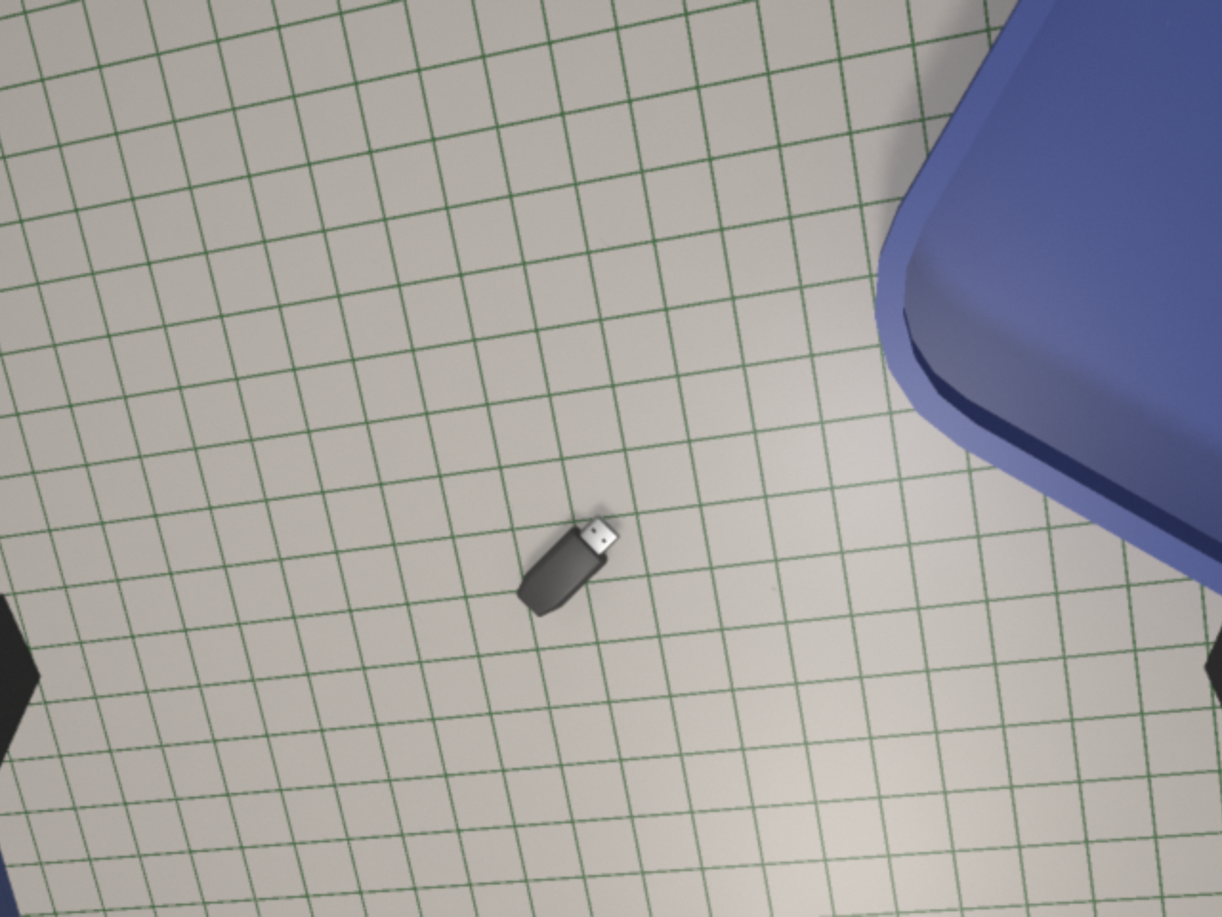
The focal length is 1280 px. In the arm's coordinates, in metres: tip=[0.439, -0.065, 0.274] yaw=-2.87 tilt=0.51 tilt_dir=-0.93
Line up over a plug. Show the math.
Plug: pixel (568, 566)
Where the gripper would land: (793, 341)
Gap right in the image ≈ -0.055 m
Gap up in the image ≈ -0.057 m
Image right, in the arm's axes = (cos(yaw), sin(yaw)) = (cos(-2.87), sin(-2.87)) = (-0.963, -0.268)
Image up, in the arm's axes = (-sin(yaw), cos(yaw)) = (0.268, -0.963)
Move = gap right × image right + gap up × image up = -0.055 × (-0.963, -0.268) + (-0.057) × (0.268, -0.963) = (0.038, 0.070) m
Goal = tip + move = (0.439, -0.065) + (0.038, 0.070) = (0.477, 0.005) m
Distance to move = √(0.038² + 0.070²) = 0.080 m
Already lined up (within 0.02 m)? 0.080 ≥ 0.02, so no
